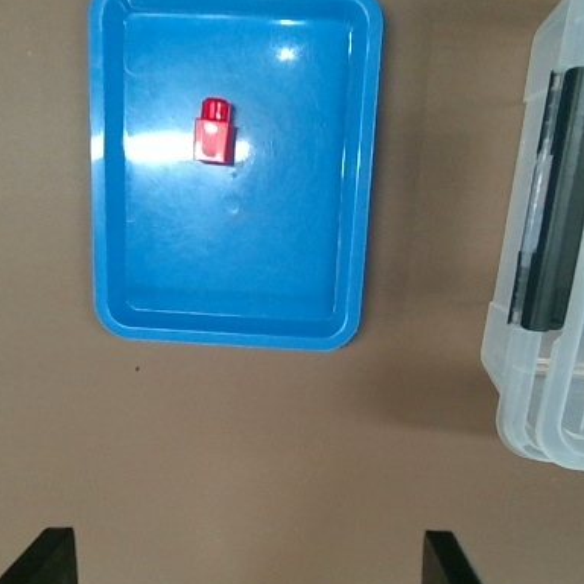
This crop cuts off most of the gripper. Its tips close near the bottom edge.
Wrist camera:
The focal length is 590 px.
(1) Sideways adjustment for the black latch at pixel (577, 101)? [millimeters]
Solution: 204 right
(2) in gripper-cam coordinates, is the black latch at pixel (577, 101) an up move or a down move?
Solution: up
(3) Would a 100 mm advance of the TCP along its approach vector fall short of the black latch at pixel (577, 101)? Yes or no?
Solution: yes
